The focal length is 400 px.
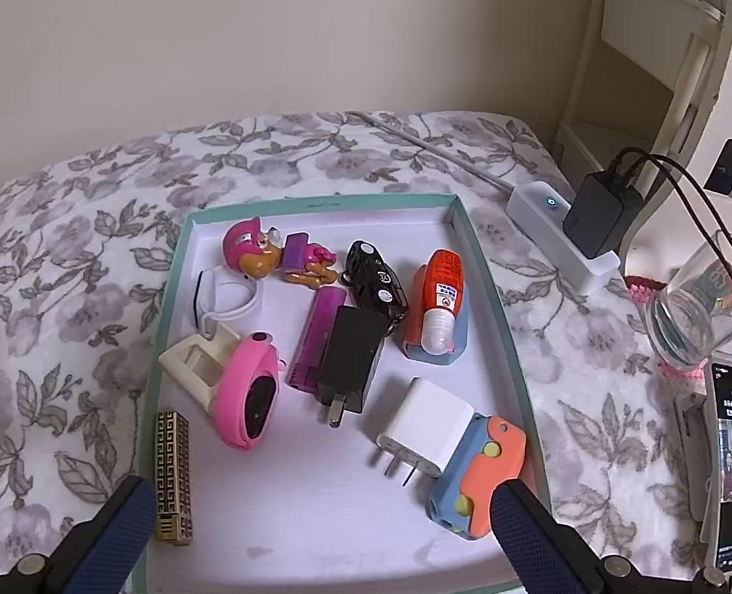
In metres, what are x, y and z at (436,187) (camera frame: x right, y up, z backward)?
(0.071, 0.111, -0.392)

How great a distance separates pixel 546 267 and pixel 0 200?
0.733 meters

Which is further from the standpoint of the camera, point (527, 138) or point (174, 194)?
point (527, 138)

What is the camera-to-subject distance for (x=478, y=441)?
0.214m

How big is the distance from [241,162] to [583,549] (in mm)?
444

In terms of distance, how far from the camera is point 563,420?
24.7cm

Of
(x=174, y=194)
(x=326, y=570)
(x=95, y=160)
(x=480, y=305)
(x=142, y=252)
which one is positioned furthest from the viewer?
(x=95, y=160)

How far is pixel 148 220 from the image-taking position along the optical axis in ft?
1.176

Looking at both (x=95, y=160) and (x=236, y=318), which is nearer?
(x=236, y=318)

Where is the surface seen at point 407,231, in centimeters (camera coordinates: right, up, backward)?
(3.6, 5.8, -34.7)

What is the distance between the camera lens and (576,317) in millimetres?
302

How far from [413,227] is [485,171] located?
125 millimetres

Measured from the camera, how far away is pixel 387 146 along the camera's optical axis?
438mm

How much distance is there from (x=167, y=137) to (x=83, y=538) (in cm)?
52.5

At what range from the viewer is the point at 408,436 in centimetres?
20.7

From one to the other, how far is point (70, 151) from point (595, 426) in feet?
2.380

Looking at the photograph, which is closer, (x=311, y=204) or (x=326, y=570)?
(x=326, y=570)

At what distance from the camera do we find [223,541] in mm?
189

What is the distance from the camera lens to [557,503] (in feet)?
0.693

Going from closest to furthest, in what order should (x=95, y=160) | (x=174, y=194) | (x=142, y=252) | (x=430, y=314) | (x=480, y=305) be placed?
(x=430, y=314) < (x=480, y=305) < (x=142, y=252) < (x=174, y=194) < (x=95, y=160)

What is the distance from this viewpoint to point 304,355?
25.6 cm

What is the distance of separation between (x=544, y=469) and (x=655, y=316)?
22.5 centimetres

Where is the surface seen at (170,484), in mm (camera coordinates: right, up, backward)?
(-110, -104, -189)
